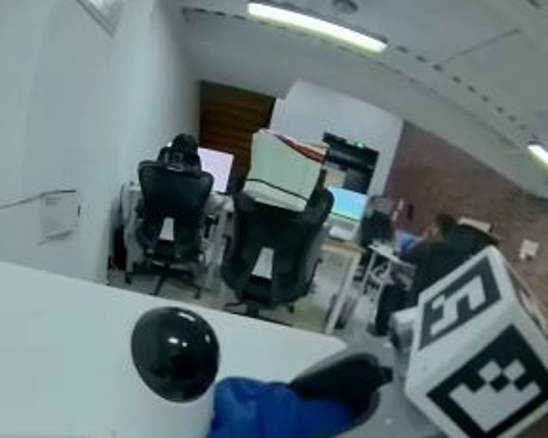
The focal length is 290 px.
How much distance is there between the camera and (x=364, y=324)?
250.4 centimetres

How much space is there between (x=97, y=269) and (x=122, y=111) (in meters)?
0.964

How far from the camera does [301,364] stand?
336mm

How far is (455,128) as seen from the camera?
373.0 centimetres

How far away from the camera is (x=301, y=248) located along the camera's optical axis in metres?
1.528

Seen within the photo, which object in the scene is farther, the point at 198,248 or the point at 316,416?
the point at 198,248

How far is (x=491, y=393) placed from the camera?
0.098 m

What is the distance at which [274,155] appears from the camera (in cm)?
133.4

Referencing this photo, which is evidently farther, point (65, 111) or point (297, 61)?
point (297, 61)

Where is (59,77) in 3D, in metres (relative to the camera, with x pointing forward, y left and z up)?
(0.954, 0.782, 0.604)

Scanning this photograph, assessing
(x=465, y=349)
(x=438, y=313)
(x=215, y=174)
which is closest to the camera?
(x=465, y=349)

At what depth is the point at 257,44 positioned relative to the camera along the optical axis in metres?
3.222

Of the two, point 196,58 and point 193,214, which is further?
point 196,58

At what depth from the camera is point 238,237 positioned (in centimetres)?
156.7

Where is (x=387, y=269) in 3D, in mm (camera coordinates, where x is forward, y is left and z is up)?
(2304, -934, -379)

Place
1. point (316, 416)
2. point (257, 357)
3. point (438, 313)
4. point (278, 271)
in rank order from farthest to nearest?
point (278, 271)
point (257, 357)
point (316, 416)
point (438, 313)

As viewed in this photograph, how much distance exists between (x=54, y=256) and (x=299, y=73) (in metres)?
3.503

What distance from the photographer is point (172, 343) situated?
5.45 inches

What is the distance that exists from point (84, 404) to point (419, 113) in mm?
4383

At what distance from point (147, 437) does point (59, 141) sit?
51.24 inches

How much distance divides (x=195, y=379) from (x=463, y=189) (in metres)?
6.634

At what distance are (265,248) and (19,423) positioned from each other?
4.494ft

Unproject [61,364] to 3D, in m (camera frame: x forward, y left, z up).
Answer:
(0.205, 0.204, -0.127)
